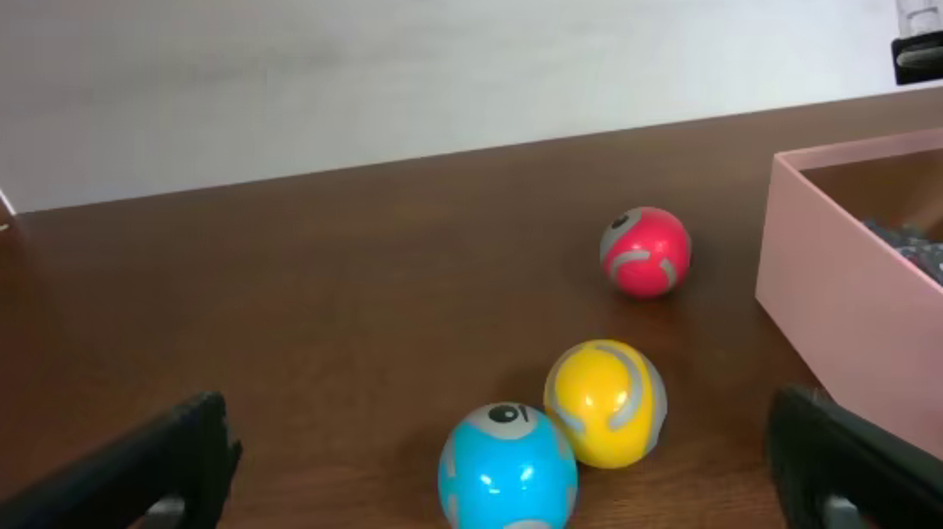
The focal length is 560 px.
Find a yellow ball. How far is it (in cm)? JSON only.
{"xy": [604, 385], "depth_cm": 24.9}
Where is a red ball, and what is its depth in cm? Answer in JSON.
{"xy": [647, 242], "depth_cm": 34.8}
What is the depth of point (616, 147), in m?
0.58
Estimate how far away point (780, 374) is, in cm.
30.6
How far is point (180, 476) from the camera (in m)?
0.08
